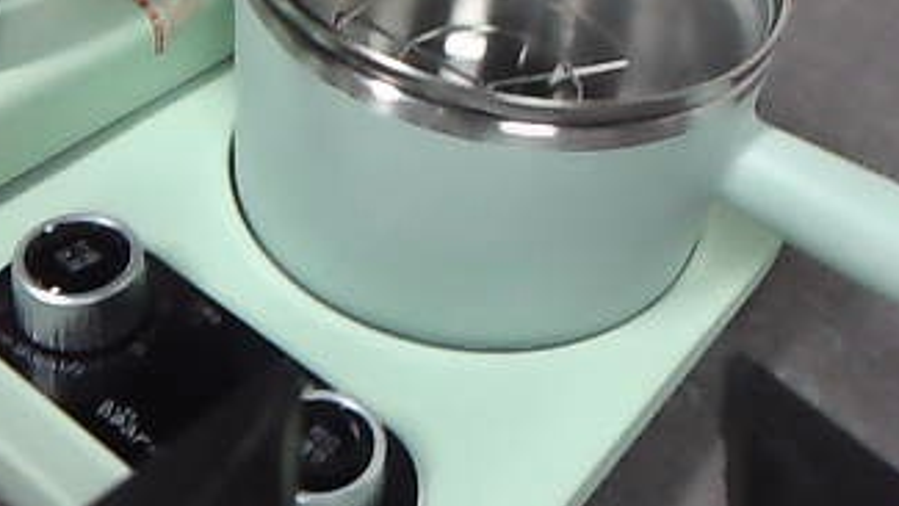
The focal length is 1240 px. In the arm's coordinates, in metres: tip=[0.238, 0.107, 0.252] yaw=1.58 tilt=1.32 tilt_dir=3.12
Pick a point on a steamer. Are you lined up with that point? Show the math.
Steamer: pixel (463, 194)
Spot straight below the gripper: below the image
Offset right in the image ≈ 0.001 m
Offset up in the image ≈ 0.161 m
Image right, in the arm's axes = (cos(yaw), sin(yaw)) = (cos(1.58), sin(1.58)) = (-0.009, 1.000)
Image up, in the arm's axes = (-sin(yaw), cos(yaw)) = (-1.000, -0.009)
Move = offset right · image right + offset up · image up = 0.001 · (-0.009, 1.000) + 0.161 · (-1.000, -0.009) = (-0.161, 0.000) m
Target = tip + move = (0.238, 0.107) + (-0.161, 0.000) = (0.077, 0.107) m
Distance to move = √((-0.161)² + 0.000²) = 0.161 m
Lined up (within 0.02 m)? 0.161 ≥ 0.02, so no
